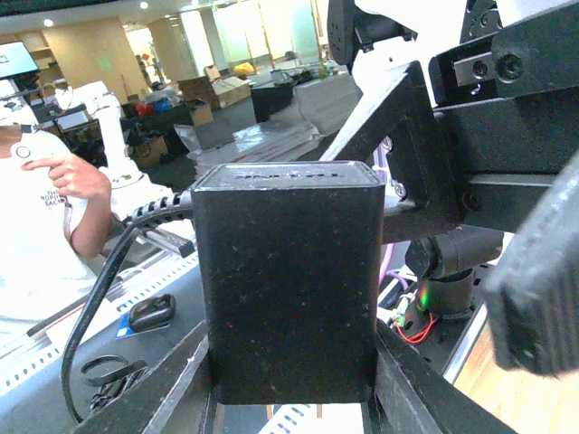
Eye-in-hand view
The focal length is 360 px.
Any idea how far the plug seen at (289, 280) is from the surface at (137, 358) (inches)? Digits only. 19.0
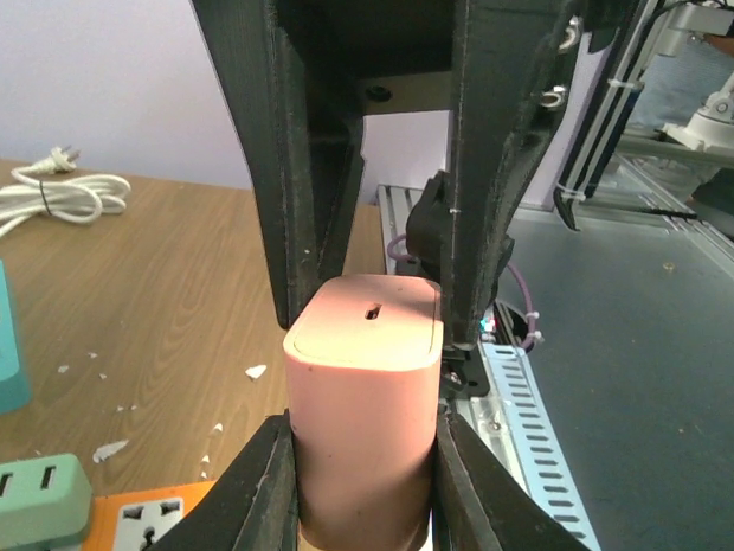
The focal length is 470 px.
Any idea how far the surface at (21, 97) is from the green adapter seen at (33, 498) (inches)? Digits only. 24.1
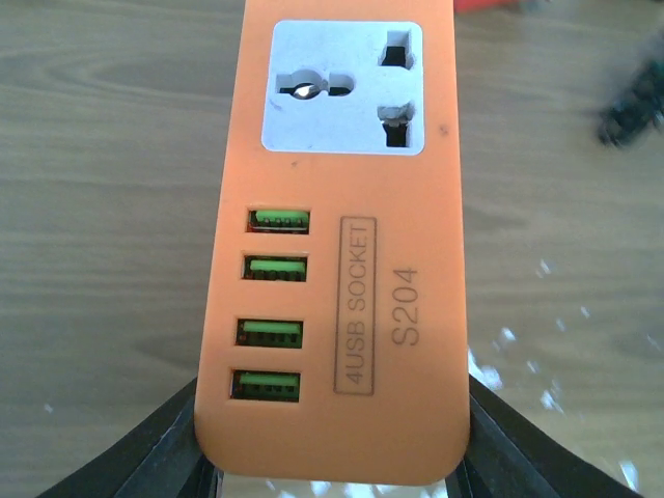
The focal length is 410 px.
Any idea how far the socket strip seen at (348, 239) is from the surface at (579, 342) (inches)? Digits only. 6.7
